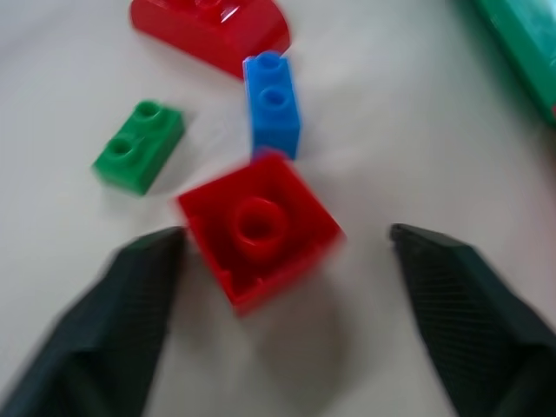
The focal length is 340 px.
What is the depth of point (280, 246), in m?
0.09
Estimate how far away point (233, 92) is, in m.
0.14
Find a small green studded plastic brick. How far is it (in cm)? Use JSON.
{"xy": [134, 156], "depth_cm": 10.8}
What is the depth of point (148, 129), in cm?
11.4
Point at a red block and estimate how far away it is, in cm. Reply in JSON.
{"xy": [222, 32], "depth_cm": 13.0}
